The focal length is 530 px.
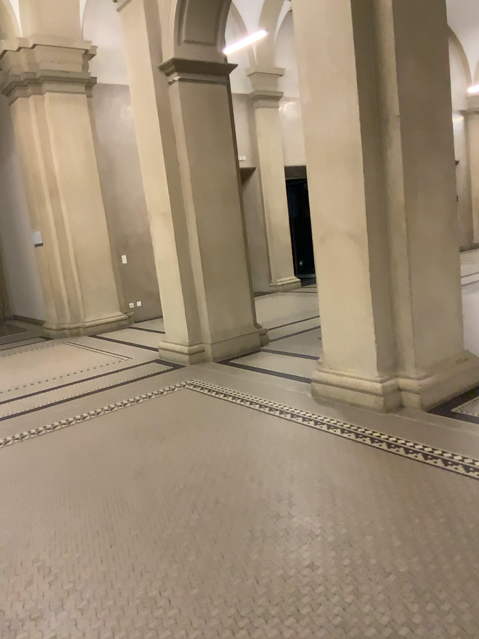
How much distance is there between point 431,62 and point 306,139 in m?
1.00

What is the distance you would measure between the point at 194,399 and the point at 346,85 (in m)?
2.73

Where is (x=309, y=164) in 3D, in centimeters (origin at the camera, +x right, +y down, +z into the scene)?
(54, -112, 401)

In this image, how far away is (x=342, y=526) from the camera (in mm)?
2420

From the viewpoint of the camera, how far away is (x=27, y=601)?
215 cm

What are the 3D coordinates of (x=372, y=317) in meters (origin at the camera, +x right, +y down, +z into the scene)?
(0.96, 0.03, 3.82)

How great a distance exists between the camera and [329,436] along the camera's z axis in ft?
11.3

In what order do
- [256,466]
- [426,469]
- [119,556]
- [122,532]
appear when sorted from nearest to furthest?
[119,556] < [122,532] < [426,469] < [256,466]

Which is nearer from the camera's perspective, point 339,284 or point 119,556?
point 119,556

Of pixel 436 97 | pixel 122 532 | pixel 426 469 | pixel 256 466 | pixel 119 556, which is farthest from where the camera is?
pixel 436 97

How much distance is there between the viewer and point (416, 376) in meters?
3.91

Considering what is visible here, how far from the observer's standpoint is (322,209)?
13.1 feet

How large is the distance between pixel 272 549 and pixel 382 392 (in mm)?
1897

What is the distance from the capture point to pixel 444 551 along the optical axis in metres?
2.17

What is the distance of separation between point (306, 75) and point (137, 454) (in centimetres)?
291

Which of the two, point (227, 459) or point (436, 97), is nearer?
point (227, 459)

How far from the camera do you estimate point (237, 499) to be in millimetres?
2771

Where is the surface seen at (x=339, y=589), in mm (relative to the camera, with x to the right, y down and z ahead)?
(386, 1057, 2020)

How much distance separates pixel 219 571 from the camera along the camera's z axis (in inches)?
86.9

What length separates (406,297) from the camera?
3.85 meters

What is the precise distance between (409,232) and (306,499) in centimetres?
211

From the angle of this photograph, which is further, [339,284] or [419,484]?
[339,284]

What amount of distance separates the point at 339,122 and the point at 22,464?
10.6 feet
